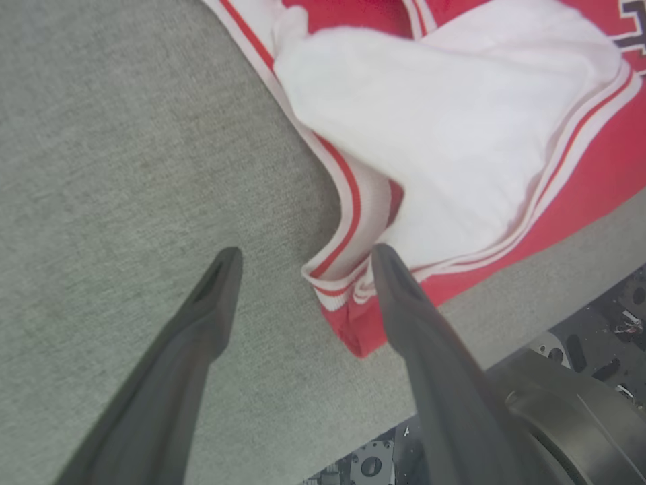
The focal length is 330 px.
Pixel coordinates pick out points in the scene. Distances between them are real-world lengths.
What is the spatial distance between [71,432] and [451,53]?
213 millimetres

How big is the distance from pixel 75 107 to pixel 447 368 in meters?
0.145

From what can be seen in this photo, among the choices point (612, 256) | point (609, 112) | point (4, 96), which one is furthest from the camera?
point (612, 256)

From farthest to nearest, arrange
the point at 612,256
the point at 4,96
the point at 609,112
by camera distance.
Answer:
the point at 612,256, the point at 609,112, the point at 4,96

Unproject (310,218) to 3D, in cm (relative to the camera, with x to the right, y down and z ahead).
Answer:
(-0.5, -1.0, 13.9)

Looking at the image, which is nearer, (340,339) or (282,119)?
(282,119)

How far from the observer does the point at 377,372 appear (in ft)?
0.533

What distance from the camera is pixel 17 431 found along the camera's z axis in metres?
0.129

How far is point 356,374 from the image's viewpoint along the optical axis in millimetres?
160

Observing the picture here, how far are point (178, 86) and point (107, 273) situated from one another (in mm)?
76

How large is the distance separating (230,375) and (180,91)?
118mm

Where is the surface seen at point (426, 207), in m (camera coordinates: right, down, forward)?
(0.040, -0.013, 0.125)

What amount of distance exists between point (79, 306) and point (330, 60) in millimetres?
131

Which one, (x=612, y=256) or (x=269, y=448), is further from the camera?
(x=612, y=256)

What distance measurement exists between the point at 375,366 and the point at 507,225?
3.48 inches

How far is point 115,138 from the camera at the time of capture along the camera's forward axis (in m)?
0.119

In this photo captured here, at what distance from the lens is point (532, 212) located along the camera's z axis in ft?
0.443

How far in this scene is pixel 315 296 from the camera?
14.6 cm

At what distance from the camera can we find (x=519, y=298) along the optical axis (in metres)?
0.177

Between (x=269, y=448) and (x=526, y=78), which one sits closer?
(x=526, y=78)

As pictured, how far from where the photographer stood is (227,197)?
13.0 cm

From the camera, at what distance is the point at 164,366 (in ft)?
0.220

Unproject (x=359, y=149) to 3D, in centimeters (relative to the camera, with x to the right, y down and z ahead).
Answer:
(1.3, -3.4, 11.7)
